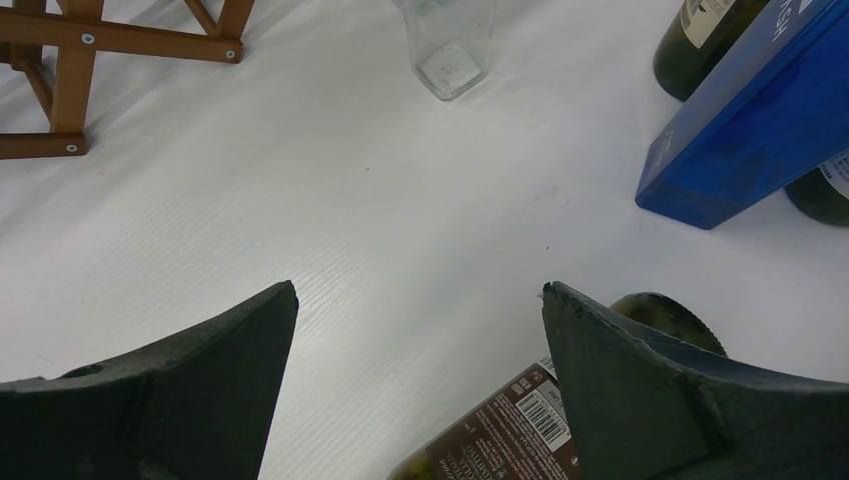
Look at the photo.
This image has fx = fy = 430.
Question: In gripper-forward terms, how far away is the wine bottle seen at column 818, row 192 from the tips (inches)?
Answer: 5.1 inches

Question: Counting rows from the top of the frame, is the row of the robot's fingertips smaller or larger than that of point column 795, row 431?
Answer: smaller

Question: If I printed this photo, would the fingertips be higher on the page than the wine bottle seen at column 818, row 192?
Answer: no

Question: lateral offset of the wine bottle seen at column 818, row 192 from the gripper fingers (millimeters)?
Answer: 273 millimeters right

